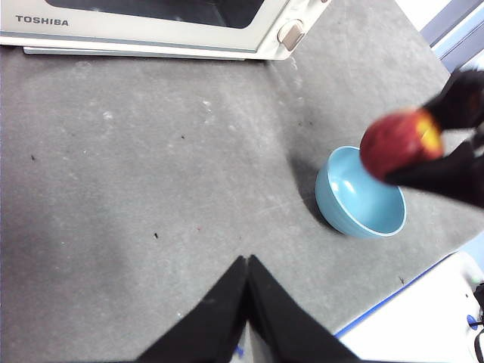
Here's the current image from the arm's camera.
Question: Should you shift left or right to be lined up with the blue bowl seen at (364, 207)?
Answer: From what I can see, right.

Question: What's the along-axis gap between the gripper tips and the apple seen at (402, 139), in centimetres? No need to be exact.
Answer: Roughly 18 centimetres ahead of the tips.

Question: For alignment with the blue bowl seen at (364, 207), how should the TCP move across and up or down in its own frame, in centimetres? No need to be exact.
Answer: Move the gripper 16 centimetres to the right and 12 centimetres down.

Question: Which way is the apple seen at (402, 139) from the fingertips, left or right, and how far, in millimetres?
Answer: 130 millimetres to the right or so.

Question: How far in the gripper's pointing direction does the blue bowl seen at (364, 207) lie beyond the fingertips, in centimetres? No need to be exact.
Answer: 32 centimetres from the fingertips.

